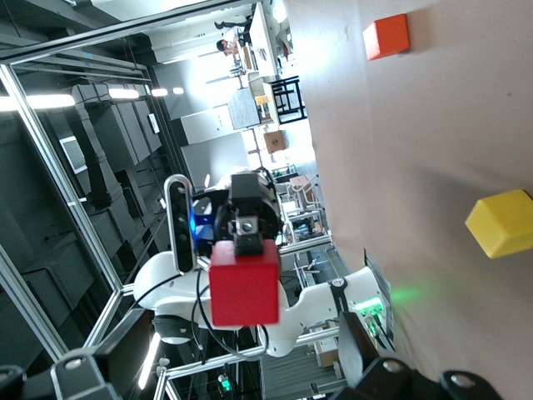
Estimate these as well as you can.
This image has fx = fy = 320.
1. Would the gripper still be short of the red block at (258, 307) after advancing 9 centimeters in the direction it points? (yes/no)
Yes.
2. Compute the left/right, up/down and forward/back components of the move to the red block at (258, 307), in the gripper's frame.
Right 0.2 centimeters, down 6.7 centimeters, forward 15.7 centimeters.
